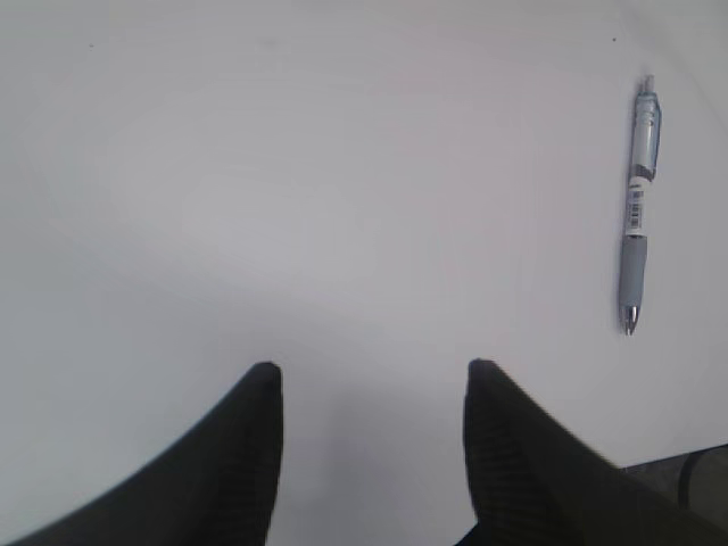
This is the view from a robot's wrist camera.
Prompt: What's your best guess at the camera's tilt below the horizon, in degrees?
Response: 82

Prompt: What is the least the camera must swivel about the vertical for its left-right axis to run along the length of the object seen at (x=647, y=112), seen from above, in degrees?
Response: 82

